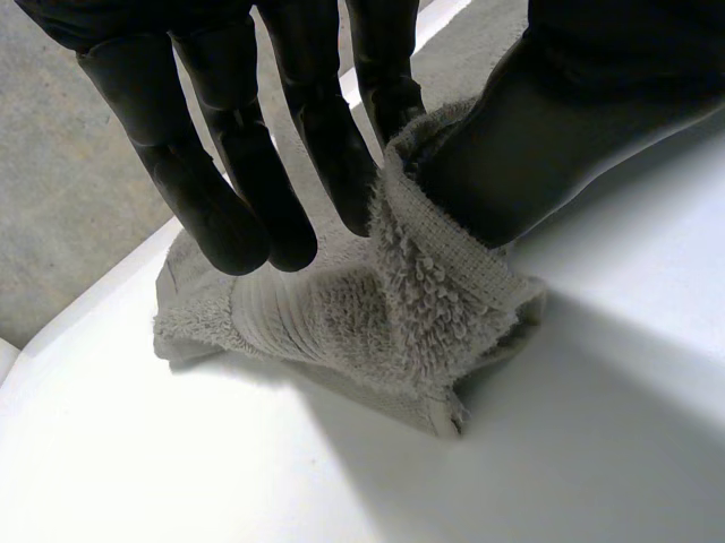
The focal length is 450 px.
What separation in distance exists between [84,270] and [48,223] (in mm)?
80

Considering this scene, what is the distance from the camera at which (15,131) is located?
22.18 inches

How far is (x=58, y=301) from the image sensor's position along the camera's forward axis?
642 millimetres

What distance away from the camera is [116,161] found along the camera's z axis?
618 mm

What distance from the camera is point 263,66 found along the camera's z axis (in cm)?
65.5

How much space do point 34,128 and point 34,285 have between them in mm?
216

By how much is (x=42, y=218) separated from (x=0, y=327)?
16.9 cm

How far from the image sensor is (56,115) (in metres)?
0.575

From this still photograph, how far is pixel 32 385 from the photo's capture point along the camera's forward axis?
0.460 m

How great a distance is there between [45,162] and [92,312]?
0.223m

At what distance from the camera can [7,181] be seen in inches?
22.67

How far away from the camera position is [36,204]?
59.6 centimetres

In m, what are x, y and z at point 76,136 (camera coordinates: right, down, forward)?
(-0.385, -0.187, 0.590)

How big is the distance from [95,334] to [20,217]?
0.258 metres

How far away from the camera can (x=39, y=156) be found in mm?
581

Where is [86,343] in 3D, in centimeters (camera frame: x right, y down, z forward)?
(-29.0, 7.2, 46.3)

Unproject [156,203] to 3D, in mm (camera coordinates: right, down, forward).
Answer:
(-306, -107, 655)

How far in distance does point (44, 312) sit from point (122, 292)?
0.707ft
